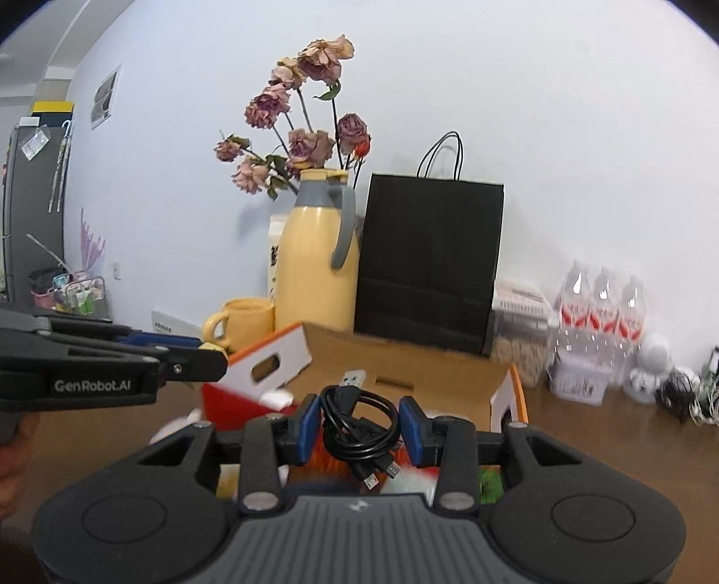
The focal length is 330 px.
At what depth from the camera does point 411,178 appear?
0.56m

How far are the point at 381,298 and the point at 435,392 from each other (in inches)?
8.82

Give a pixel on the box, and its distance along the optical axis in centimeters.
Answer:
[405, 364], 48.4 centimeters

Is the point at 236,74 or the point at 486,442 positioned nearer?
the point at 486,442

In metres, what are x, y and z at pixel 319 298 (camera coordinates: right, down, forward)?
(-0.064, -0.041, 0.522)

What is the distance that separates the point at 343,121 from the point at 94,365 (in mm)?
549

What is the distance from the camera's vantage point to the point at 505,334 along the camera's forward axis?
527mm

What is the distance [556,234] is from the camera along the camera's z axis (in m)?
0.55

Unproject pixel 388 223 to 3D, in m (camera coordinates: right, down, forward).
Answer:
(0.052, -0.185, 0.595)

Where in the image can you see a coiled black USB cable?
(360,427)

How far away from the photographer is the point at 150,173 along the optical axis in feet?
3.46

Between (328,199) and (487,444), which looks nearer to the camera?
(487,444)

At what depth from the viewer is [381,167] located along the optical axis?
0.67 metres

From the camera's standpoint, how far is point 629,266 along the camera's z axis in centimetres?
49.3

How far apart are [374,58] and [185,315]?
1024 mm

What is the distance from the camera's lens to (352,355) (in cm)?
50.9

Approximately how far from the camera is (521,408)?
31.5cm

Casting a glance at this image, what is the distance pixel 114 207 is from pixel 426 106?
150.3cm

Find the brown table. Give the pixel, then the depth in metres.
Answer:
[607,449], 0.342 metres
